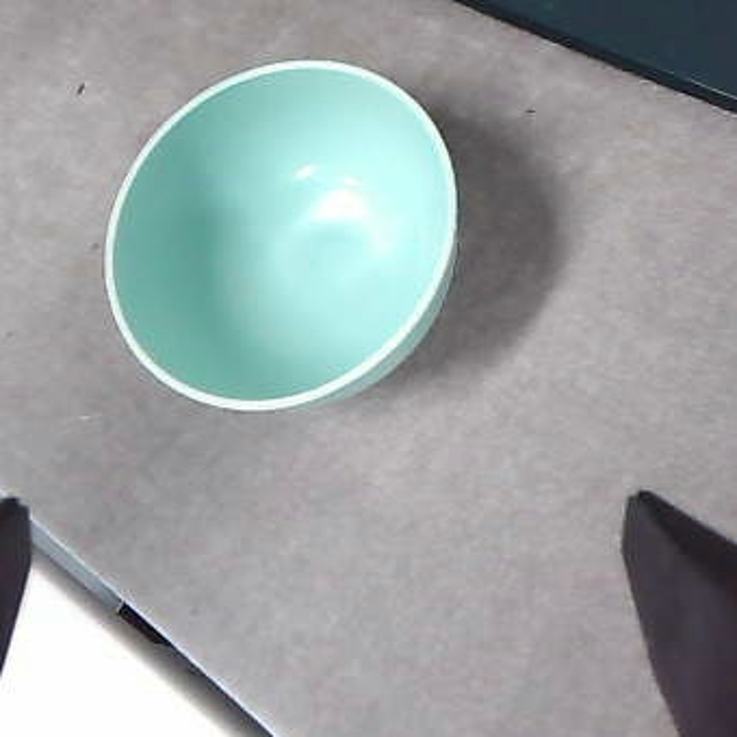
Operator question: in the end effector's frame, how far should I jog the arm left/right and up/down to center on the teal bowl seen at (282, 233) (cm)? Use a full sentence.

To line the gripper up with the teal bowl seen at (282, 233) in its own frame, it should move 1.7cm to the left and 4.0cm down.

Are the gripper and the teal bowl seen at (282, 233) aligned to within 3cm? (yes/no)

no

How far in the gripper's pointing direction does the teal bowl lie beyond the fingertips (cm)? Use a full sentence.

Projected onto the approach axis, the distance from the fingertips to the teal bowl comes to 24.6cm.

